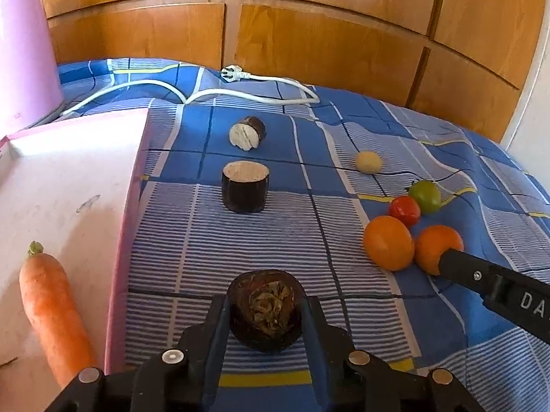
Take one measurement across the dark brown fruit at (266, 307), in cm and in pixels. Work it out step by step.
Actual size ≈ 3.8 cm
Edge pixels: (266, 270), (266, 352)
Size in the image = 352 - 270 = 82 px
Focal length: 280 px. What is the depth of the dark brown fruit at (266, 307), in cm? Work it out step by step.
Distance from the camera = focal length × actual size / size in the image = 280 × 3.8 / 82 = 13.0 cm
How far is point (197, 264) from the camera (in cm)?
16.3
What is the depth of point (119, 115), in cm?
23.1
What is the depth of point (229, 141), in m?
0.280
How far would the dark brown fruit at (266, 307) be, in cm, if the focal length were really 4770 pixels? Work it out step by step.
Distance from the camera = focal length × actual size / size in the image = 4770 × 3.8 / 82 = 221.0 cm
